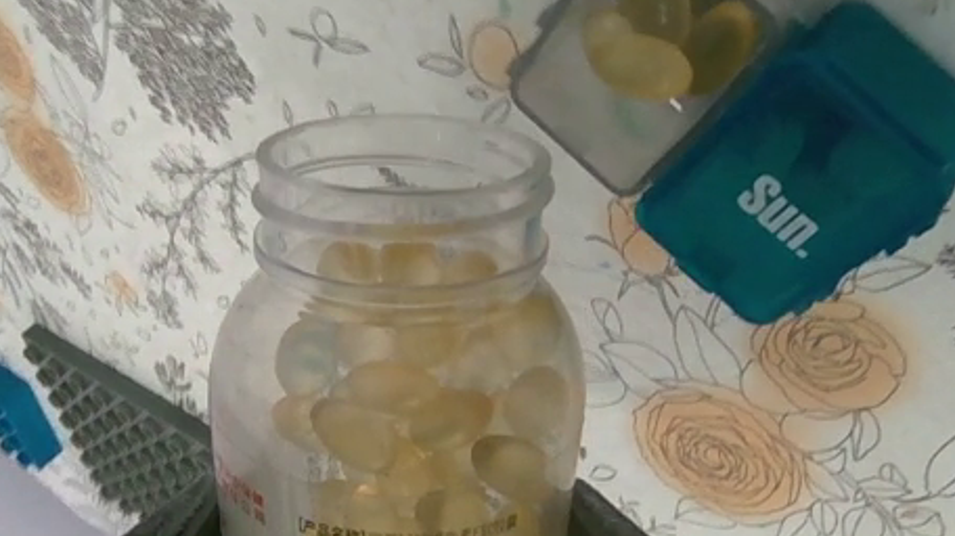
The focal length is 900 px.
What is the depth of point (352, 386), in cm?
10.0
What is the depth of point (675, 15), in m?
0.121
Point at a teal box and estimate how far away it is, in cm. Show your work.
Location: (809, 158)
Edges: (729, 90), (898, 247)
Span in pixels = sqrt((898 - 729)^2 + (247 - 90)^2) = 231 px
Real span ≈ 3.0 cm
Depth = focal length * real span / span in pixels = 900 * 3.0 / 231 = 11.7 cm
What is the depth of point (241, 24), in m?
0.202
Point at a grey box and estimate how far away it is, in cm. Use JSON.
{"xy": [556, 80], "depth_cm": 13.5}
